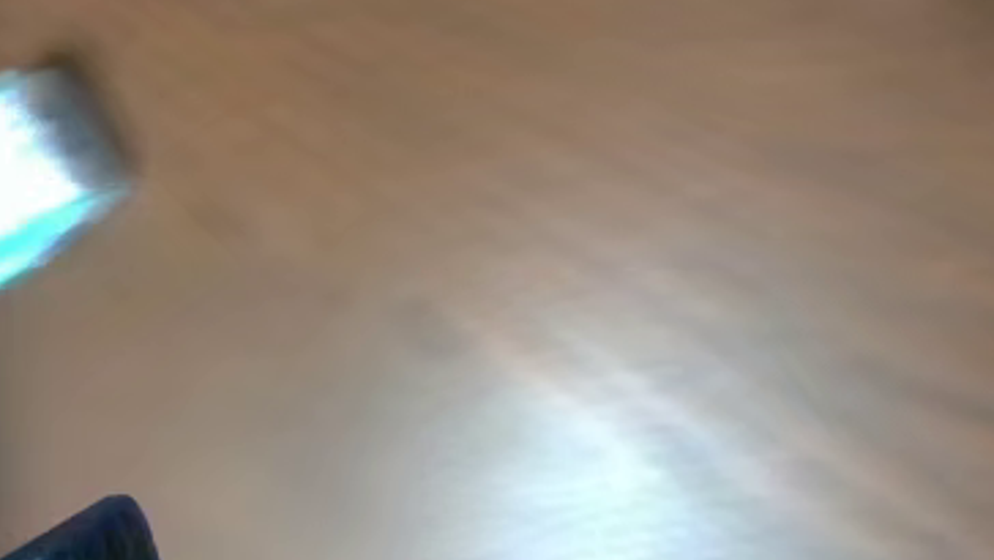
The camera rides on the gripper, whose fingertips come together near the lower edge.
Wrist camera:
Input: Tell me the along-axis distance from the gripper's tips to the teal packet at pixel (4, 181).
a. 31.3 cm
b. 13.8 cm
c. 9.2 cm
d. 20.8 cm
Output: d.
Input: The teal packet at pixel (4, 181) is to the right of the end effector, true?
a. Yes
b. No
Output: b.
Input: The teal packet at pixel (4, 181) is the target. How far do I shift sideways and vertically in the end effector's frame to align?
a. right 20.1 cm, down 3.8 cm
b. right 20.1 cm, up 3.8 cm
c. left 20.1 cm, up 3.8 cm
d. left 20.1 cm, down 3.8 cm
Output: d.
